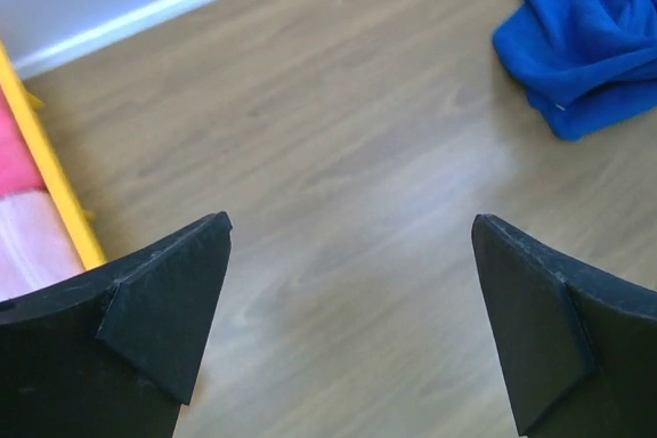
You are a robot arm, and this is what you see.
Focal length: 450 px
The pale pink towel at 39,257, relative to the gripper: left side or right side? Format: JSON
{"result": "left"}

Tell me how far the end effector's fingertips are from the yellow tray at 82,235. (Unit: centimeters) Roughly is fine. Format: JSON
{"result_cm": 29}

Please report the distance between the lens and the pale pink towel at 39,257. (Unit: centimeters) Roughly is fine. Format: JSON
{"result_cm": 33}

